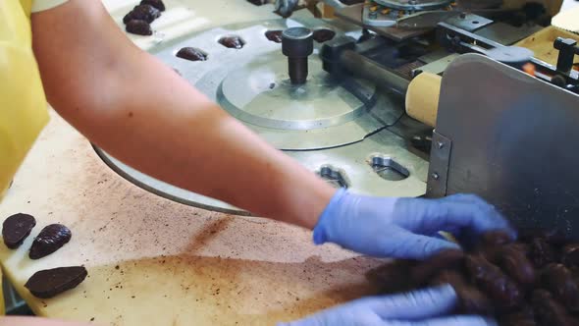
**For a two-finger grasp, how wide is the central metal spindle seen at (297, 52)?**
About 3.8 cm.

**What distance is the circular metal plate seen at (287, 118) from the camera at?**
The circular metal plate seen at (287, 118) sits about 112.8 cm away.

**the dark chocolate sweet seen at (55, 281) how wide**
Around 2.6 cm, I'd say.

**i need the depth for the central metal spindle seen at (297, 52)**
Somewhere near 112.8 cm.

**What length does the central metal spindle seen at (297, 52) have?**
I'd say 6.9 cm.

